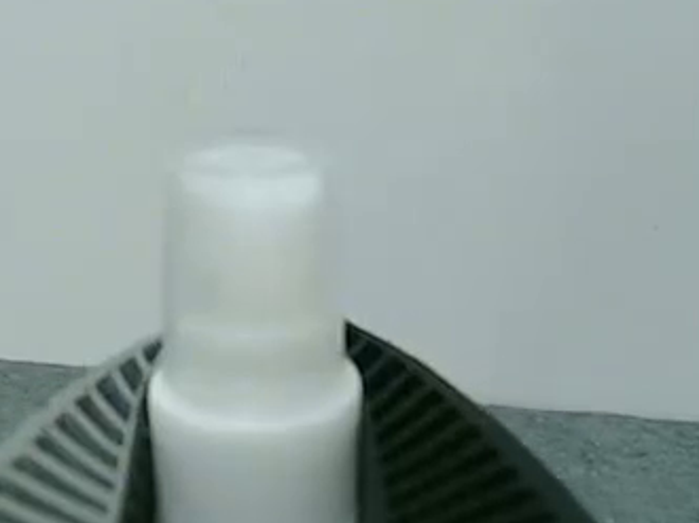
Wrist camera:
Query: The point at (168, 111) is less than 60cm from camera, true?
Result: Yep.
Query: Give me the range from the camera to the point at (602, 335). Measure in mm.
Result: 574mm.
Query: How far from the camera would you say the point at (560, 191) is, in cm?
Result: 53.3cm.
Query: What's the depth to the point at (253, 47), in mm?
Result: 481mm.
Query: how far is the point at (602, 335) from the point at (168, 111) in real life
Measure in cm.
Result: 28.4cm.
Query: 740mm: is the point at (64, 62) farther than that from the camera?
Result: Nope.
